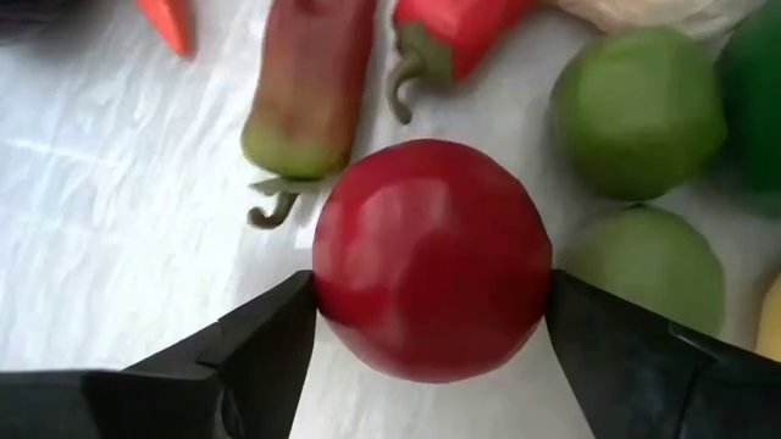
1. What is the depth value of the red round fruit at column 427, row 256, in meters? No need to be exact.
0.09 meters.
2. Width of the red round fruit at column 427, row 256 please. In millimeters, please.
60 millimeters.
